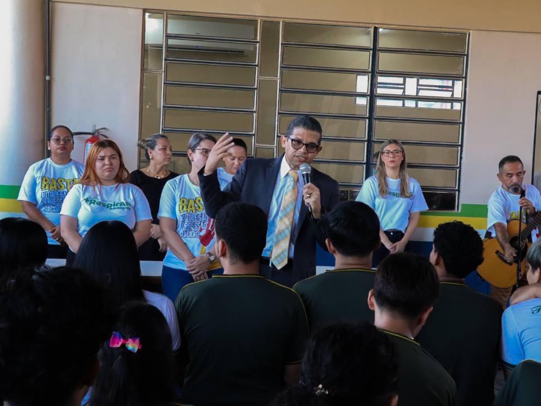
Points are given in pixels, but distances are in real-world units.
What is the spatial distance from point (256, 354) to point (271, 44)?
449 centimetres

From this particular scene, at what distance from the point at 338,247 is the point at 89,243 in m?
1.00

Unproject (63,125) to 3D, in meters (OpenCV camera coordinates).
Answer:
(-1.77, -0.66, 5.73)

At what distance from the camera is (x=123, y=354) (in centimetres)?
158

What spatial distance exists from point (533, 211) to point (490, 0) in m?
2.11

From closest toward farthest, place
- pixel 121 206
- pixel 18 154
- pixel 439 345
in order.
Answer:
pixel 439 345 → pixel 121 206 → pixel 18 154

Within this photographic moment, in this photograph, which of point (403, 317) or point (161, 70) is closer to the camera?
point (403, 317)

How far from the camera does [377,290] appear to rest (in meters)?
2.11

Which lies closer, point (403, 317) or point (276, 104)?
point (403, 317)

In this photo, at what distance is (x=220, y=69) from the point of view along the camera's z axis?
6.27m

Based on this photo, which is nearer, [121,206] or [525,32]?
[121,206]

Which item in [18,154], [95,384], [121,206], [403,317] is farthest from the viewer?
[18,154]

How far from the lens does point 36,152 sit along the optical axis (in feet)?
19.4

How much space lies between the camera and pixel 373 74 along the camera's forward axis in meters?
6.42

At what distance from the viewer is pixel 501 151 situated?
6393 millimetres

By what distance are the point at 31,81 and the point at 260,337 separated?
4385mm

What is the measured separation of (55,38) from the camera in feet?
19.7

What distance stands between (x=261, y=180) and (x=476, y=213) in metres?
3.32

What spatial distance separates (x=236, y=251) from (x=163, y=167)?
3.11 metres

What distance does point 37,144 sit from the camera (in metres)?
5.91

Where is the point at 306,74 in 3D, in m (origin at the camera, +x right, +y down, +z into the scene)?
(0.35, -1.25, 6.39)

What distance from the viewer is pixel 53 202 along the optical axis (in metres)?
5.18

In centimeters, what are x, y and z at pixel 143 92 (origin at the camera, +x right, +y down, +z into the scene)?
(-118, -102, 618)
